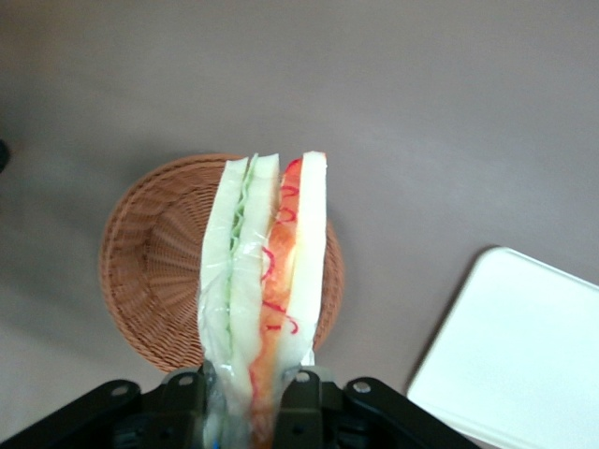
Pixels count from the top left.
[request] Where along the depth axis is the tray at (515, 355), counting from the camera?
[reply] Judging by eye, the tray at (515, 355) is 0.495 meters from the camera.
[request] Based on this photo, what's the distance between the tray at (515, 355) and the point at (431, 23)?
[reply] Measured in 3D, the distance from the tray at (515, 355) to the point at (431, 23) is 0.444 meters.
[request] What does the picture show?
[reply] A black gripper holds a wrapped sandwich above a round woven basket, with a white, rounded-corner object to the right.
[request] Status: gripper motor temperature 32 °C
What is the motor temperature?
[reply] The gripper motor temperature is 32 °C.
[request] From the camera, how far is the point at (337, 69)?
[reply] Measured from the camera, the point at (337, 69) is 0.435 meters away.
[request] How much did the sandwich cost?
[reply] I can't tell its price from the photo.
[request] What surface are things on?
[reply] A plain grey surface.
